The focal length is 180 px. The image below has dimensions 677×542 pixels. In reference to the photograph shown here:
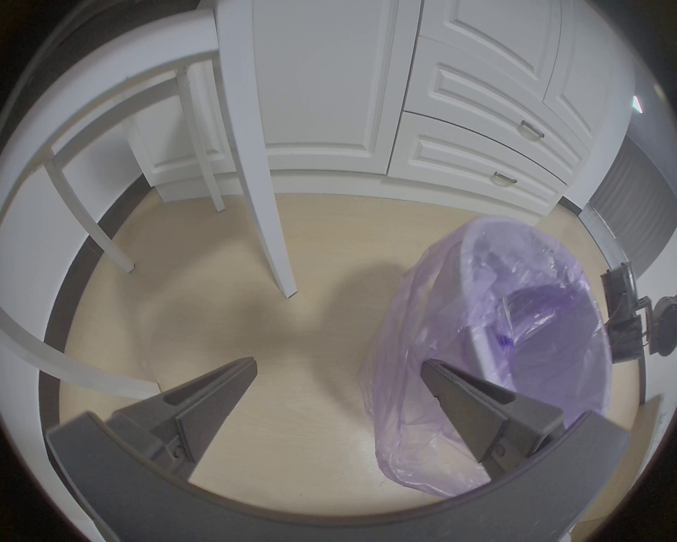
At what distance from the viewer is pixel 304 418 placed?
229 millimetres

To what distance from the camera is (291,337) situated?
302 mm

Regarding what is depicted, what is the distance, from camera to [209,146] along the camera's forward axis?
1.214ft

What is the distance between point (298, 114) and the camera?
334 mm

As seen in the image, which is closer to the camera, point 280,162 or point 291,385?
point 291,385

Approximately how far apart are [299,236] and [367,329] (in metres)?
0.266

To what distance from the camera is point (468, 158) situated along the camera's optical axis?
39.5 centimetres

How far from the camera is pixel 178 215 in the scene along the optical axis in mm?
467

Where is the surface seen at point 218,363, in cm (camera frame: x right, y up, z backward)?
(-20.7, -15.9, -26.1)

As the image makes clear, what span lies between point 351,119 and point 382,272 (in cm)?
36.2

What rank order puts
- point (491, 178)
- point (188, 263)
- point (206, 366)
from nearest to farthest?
point (206, 366) → point (188, 263) → point (491, 178)

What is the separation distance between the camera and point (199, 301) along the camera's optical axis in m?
0.321

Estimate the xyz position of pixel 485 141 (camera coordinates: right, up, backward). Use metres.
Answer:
(0.399, 0.352, -0.340)

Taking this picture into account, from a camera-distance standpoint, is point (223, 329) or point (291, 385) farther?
point (223, 329)

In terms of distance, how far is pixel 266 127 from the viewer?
35.2 centimetres

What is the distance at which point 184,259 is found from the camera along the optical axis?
0.376 meters

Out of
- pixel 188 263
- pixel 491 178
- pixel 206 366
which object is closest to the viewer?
pixel 206 366

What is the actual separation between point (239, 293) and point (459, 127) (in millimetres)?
646

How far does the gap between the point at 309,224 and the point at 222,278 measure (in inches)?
9.68

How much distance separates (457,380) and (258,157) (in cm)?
20.4

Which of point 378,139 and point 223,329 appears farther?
point 378,139

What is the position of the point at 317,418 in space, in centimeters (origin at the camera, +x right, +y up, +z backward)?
(-3.0, -22.3, -23.0)

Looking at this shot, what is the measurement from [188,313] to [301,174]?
449 millimetres
